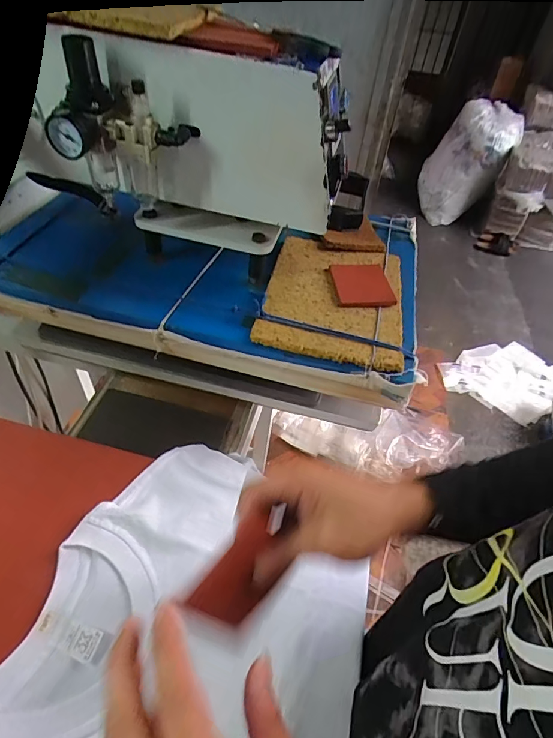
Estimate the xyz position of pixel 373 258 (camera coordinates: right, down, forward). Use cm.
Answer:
(14.9, -17.0, 63.0)

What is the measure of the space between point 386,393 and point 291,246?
0.287 meters

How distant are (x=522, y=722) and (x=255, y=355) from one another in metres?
0.383

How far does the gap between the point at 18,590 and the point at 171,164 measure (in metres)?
0.487

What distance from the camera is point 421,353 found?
2.088 meters

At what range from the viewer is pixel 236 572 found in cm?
30.6

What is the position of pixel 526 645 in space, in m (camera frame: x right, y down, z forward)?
(0.123, 0.135, 0.200)

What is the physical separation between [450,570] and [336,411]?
0.306m

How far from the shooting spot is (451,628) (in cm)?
27.1

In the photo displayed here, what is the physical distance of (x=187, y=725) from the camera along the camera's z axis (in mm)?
189

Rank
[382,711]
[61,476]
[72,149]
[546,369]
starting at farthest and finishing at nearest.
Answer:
[546,369], [61,476], [72,149], [382,711]

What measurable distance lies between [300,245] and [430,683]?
547 mm

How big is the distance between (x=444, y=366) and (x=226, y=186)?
1852mm

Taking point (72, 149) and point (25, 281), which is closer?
point (72, 149)

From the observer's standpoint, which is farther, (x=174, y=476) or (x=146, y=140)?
(x=174, y=476)

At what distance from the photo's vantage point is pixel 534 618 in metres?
0.204

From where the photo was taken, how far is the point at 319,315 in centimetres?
52.8

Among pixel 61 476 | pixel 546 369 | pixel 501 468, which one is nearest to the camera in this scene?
pixel 501 468

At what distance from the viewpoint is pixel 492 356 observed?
216.7cm

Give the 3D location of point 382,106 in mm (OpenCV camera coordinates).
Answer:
(346, -856, 1332)

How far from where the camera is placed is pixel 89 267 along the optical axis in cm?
57.7

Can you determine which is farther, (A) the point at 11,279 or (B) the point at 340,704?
(A) the point at 11,279

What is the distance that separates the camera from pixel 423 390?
6.194 ft
